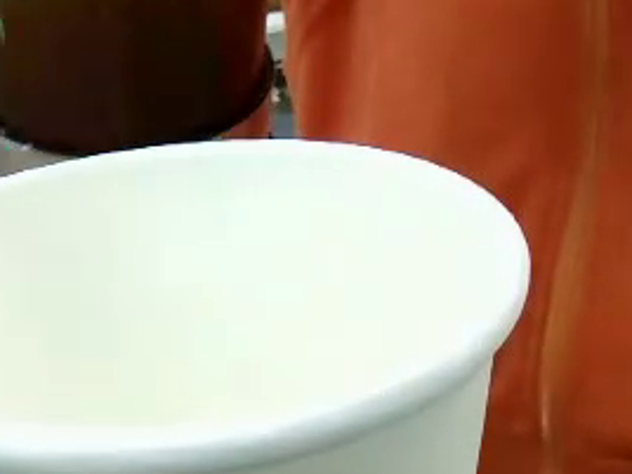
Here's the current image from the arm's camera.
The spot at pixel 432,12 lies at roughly 310mm from the camera.
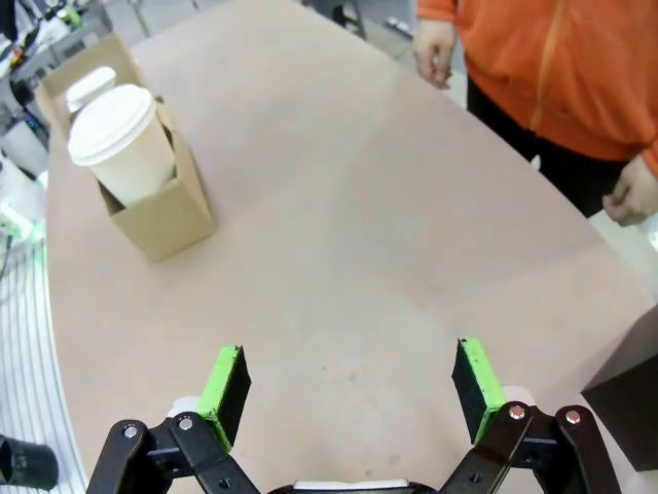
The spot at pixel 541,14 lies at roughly 314mm from the camera.
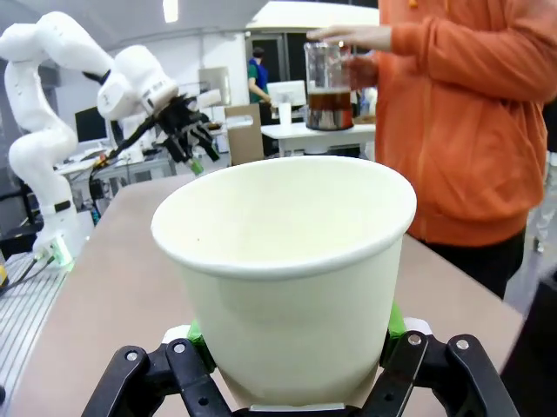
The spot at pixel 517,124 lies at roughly 371mm from the camera.
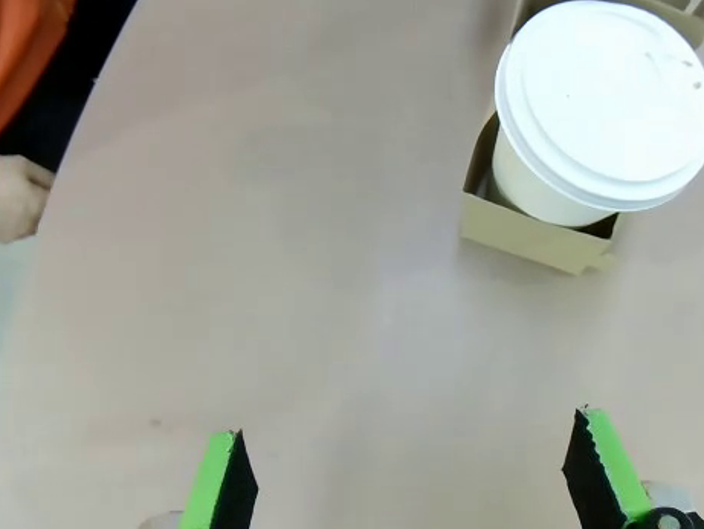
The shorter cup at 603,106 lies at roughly 178mm from the camera.
